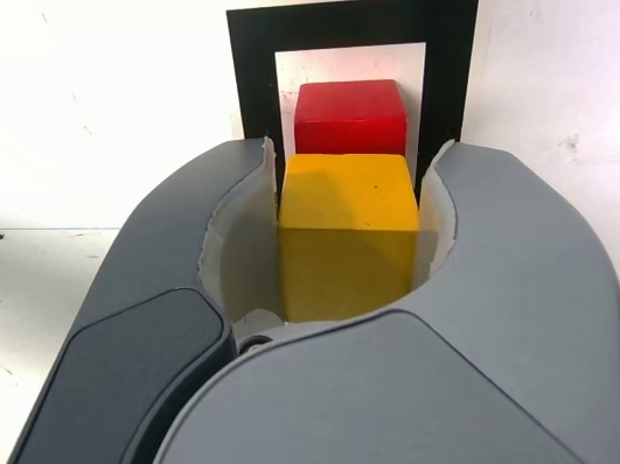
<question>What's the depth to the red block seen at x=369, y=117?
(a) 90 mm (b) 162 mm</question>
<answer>(b)</answer>
